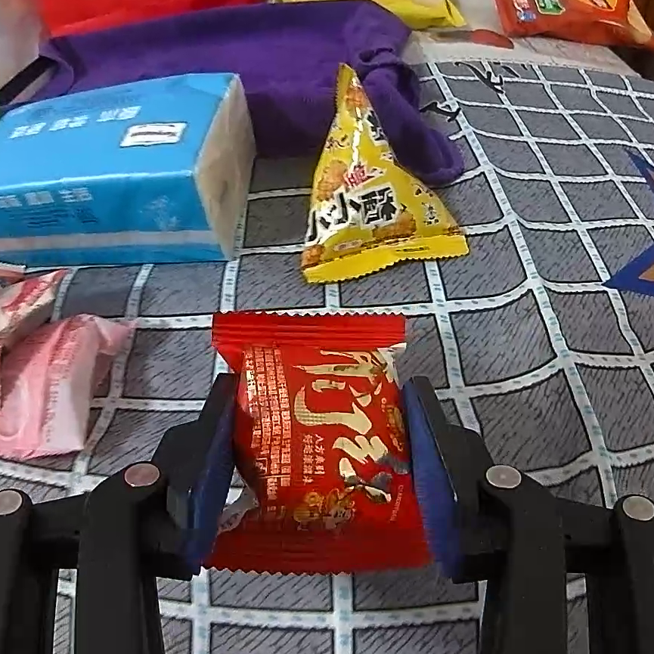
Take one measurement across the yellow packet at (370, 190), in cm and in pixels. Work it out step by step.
Physical size ≈ 8.7 cm
Edges: (344, 65), (386, 267)
Size in pixels = √((386 − 344)² + (267 − 65)²) = 206 px
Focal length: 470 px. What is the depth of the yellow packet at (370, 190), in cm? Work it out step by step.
Distance from the camera = focal length × physical size / size in pixels = 470 × 8.7 / 206 = 19.8 cm
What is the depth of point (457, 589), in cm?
10.6
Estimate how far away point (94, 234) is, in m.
0.19
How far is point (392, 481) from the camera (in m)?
0.10
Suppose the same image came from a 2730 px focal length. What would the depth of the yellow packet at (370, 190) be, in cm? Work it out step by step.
Distance from the camera = focal length × physical size / size in pixels = 2730 × 8.7 / 206 = 115.3 cm
